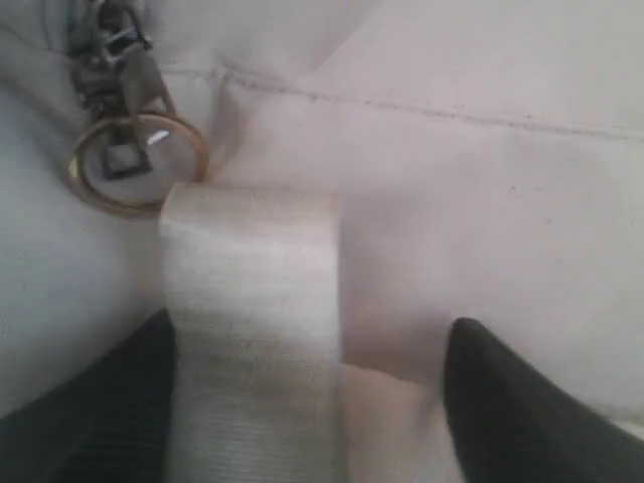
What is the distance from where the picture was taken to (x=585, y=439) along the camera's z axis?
72mm

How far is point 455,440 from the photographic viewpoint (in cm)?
11.2

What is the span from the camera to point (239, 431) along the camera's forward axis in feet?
0.349

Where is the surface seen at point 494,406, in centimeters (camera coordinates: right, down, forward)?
(3.3, 3.5, 9.4)

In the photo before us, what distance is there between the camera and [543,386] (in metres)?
0.089

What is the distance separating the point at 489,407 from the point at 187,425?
62 mm

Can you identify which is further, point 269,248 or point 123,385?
point 269,248

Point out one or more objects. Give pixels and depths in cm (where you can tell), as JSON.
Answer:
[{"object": "flat webbing strap", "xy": [253, 303], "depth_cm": 10.7}, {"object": "brass ring", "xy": [136, 166]}]

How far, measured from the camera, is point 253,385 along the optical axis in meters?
0.108

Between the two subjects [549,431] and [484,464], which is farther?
[484,464]

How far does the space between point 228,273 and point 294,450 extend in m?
0.040

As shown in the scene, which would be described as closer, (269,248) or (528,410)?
(528,410)

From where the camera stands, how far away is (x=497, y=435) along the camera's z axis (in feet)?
0.303

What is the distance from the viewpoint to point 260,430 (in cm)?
10.7

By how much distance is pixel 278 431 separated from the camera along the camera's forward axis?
0.350 feet

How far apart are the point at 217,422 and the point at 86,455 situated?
40 millimetres

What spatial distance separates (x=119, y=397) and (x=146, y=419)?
1.5 cm

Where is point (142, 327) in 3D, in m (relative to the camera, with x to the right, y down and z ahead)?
(-0.036, 0.022, 0.102)
